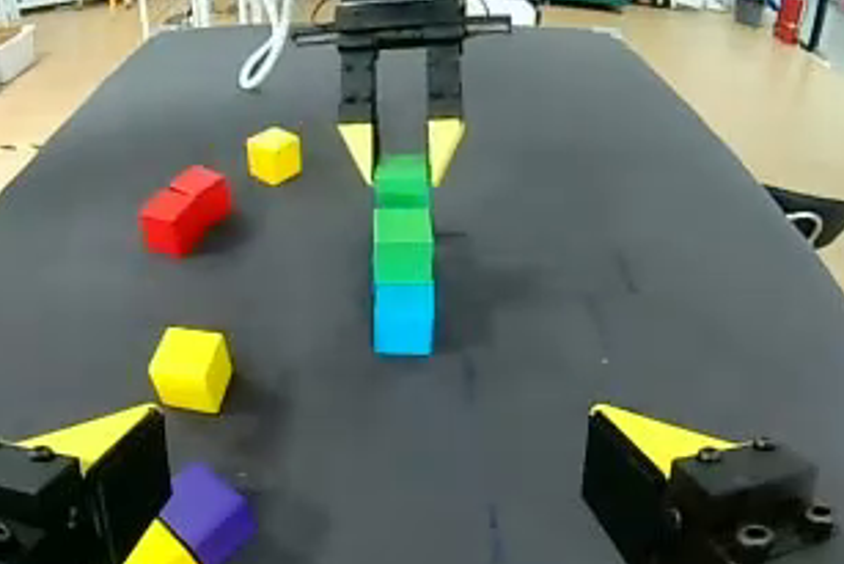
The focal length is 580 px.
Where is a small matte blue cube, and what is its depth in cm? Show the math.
Pixel: (400, 306)
Opposite edges: (404, 284), (404, 353)
Size in pixels = 353 - 284 = 69 px
Actual size ≈ 3.7 cm
Distance from the camera = focal length * actual size / size in pixels = 580 * 3.7 / 69 = 31.1 cm
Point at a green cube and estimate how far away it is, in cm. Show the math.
Pixel: (400, 229)
Opposite edges: (404, 210), (404, 282)
Size in pixels = 282 - 210 = 72 px
Actual size ≈ 3.8 cm
Distance from the camera = focal length * actual size / size in pixels = 580 * 3.8 / 72 = 30.6 cm
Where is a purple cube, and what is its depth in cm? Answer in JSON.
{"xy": [210, 518], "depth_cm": 19.2}
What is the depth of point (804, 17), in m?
3.643
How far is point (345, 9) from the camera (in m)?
0.346
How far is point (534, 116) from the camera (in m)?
0.549
